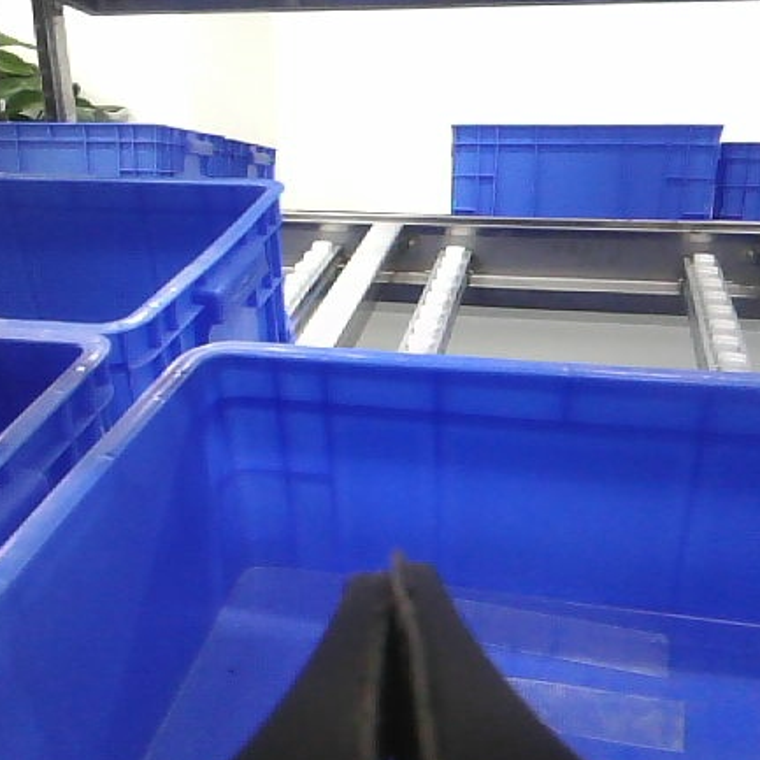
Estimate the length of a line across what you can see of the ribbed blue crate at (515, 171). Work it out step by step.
Actual size: about 42.9 cm
Edges: (453, 172), (715, 172)
Size in the image = 715 - 453 = 262 px
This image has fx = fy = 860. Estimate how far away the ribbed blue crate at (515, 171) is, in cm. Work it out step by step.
Distance = focal length * actual size / size in the image = 860 * 42.9 / 262 = 140.8 cm
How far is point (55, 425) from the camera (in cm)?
45.1
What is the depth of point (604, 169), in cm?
145.7
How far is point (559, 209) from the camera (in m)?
1.49
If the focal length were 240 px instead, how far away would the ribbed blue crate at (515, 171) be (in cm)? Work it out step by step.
Distance = focal length * actual size / size in the image = 240 * 42.9 / 262 = 39.3 cm
